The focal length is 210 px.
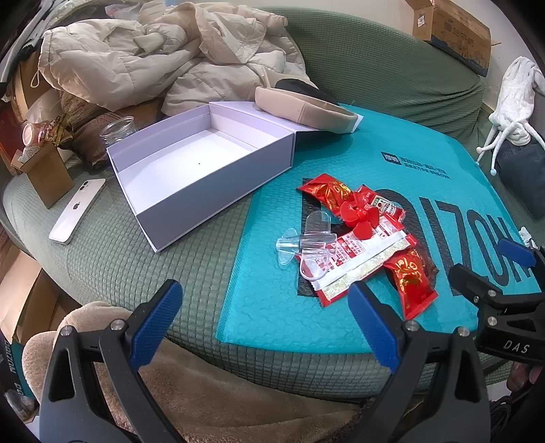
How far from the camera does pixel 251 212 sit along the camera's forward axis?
0.819 feet

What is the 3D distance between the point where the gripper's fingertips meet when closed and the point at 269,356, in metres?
0.080

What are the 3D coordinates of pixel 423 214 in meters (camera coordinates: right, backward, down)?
(0.239, -0.251, -0.006)

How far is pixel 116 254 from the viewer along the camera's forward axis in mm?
204

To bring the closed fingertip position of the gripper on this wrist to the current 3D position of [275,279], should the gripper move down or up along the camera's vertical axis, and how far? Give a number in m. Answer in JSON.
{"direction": "down", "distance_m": 0.022}

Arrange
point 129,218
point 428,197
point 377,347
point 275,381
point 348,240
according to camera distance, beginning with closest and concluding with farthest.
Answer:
point 377,347, point 275,381, point 348,240, point 129,218, point 428,197

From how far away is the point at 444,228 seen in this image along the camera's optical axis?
0.768 feet

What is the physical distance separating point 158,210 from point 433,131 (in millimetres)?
772

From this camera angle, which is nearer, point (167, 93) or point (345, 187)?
point (345, 187)

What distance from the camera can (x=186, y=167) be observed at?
307mm

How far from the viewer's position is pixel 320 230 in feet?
0.752

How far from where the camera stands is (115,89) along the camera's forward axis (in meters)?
0.267

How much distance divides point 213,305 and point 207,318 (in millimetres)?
13

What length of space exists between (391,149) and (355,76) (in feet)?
1.059

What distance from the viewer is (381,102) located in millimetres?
532

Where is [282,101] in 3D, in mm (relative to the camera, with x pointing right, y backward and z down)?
(26, -296, -186)

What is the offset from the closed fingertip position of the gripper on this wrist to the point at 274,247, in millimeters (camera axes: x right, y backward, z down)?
(9, -85, -5)

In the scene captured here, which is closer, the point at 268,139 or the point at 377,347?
the point at 377,347

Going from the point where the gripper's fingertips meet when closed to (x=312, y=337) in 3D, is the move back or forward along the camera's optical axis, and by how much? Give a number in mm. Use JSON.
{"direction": "forward", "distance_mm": 22}

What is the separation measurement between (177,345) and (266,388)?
9.4 centimetres

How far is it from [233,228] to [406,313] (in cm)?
20.8

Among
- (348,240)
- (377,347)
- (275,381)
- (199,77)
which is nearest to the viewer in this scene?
(377,347)

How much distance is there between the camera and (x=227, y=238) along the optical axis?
0.225 meters

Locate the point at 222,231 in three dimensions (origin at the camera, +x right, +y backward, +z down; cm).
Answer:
(-4.9, -23.1, 1.4)

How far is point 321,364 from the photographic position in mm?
141

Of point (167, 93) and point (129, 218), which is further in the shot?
point (167, 93)

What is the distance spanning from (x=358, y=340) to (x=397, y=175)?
28.7cm
